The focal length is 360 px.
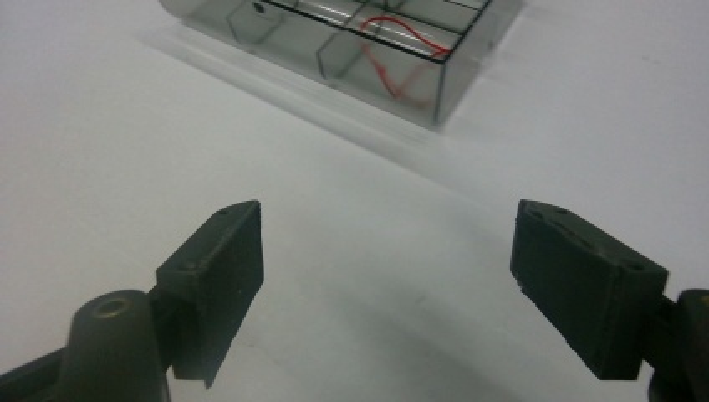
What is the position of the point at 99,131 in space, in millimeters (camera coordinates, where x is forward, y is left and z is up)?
(194, 137, 37)

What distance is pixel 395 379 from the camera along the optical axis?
125mm

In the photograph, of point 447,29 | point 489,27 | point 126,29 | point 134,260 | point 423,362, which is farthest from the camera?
point 126,29

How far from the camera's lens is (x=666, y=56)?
186 millimetres

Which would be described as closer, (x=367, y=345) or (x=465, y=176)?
(x=367, y=345)

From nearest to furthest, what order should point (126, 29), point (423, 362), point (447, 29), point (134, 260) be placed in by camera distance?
point (423, 362) < point (134, 260) < point (447, 29) < point (126, 29)

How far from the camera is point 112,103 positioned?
0.20 m

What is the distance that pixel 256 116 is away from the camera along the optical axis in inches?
7.45

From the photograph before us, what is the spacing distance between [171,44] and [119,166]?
9.2cm

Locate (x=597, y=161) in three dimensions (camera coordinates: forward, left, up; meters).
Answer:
(0.159, -0.108, 0.017)

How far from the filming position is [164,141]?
18.6cm

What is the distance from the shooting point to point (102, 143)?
19.0 centimetres

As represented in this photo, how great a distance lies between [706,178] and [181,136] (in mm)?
240

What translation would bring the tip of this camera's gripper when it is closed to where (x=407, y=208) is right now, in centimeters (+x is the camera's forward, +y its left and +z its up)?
(4.4, -1.4, 0.3)

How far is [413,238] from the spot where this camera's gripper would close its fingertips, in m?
0.04

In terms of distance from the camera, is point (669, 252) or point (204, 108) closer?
point (669, 252)

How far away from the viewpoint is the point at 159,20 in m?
0.24

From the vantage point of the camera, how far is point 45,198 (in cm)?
17.5

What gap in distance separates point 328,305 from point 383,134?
0.277ft

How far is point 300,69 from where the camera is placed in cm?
20.3

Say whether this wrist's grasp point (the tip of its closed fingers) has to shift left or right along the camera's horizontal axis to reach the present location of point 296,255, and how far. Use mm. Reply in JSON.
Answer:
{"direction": "left", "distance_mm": 32}

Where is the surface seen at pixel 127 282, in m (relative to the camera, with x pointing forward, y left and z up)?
(0.150, 0.094, -0.034)

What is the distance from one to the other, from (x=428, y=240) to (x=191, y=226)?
0.10 m

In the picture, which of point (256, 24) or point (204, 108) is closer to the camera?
point (204, 108)

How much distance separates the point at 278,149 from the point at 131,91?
103 mm

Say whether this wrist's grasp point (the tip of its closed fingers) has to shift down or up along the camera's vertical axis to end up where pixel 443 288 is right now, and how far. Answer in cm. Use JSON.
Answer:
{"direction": "down", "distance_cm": 2.7}

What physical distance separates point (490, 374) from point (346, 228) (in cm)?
7.5
